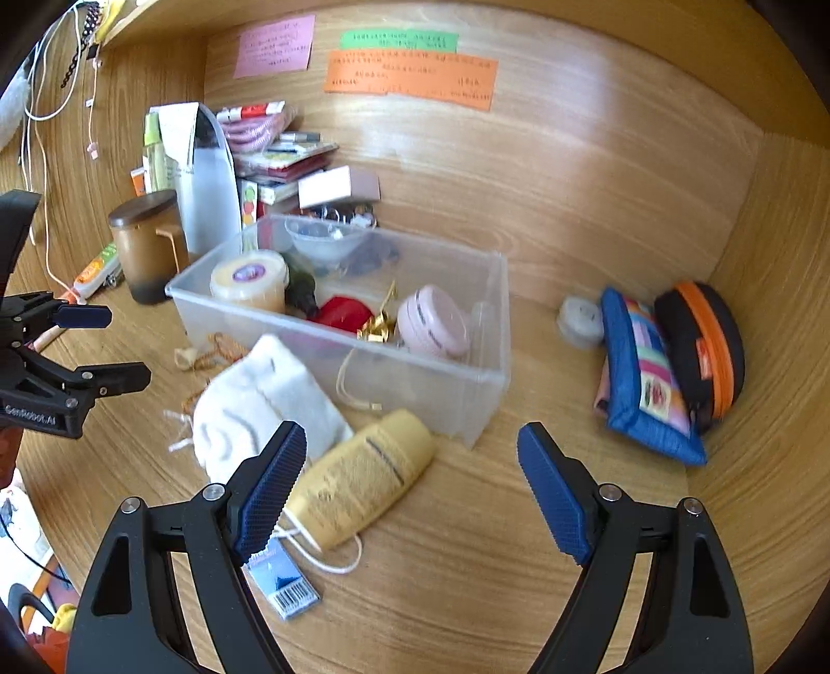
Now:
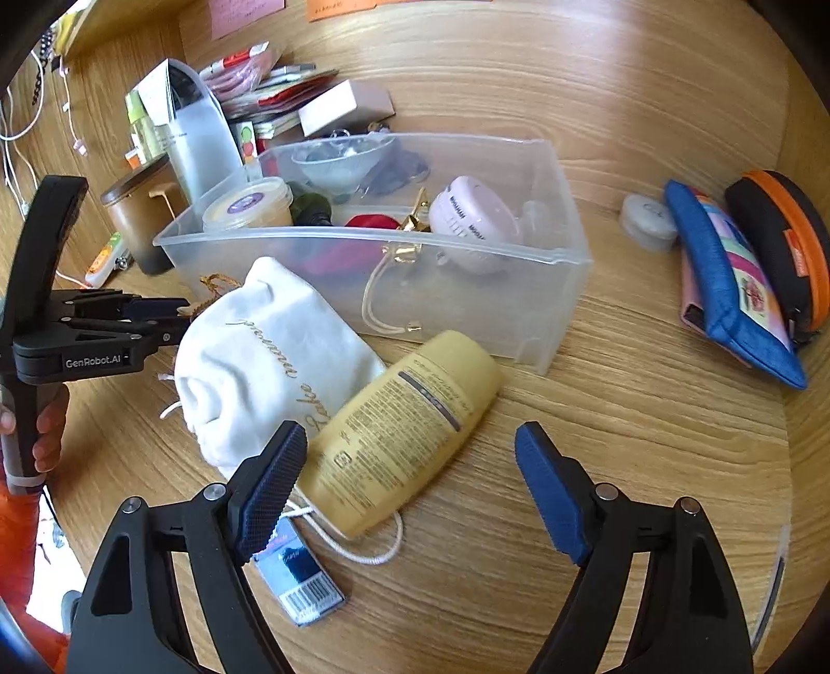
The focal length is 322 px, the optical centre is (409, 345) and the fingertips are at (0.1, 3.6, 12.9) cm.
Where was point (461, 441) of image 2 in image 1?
[404, 492]
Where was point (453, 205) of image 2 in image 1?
[418, 312]
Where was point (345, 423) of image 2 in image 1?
[326, 470]
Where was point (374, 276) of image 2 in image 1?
[348, 358]
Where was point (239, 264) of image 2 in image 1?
[242, 328]
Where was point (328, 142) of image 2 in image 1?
[320, 222]
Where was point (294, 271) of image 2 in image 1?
[291, 348]
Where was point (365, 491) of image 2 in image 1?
[338, 519]
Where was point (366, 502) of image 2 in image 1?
[338, 527]
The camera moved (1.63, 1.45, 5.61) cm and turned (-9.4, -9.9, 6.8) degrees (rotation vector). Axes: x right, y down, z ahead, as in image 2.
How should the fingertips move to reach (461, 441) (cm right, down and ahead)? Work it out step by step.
In image 1: (404, 492)
Lens distortion: too large to triangulate
Depth by eye ≈ 13.6 cm
Right of the camera ≈ 2.3 cm
Down from the camera ≈ 4.3 cm
Offset = (right, down, depth) - fingertips = (2.3, 4.3, 13.6) - (0.1, 3.6, 12.9) = (2.2, 0.7, 0.7) cm
Would the fingertips close on that exact spot? maybe
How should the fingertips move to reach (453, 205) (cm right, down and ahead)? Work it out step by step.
In image 1: (418, 312)
Lens distortion: too large to triangulate
Depth by eye ≈ 16.7 cm
Right of the camera ≈ 2.4 cm
Down from the camera ≈ -7.8 cm
Offset = (right, down, depth) - fingertips = (2.4, -7.8, 16.7) - (0.1, 3.6, 12.9) = (2.3, -11.4, 3.8) cm
Would the fingertips close on that exact spot? no
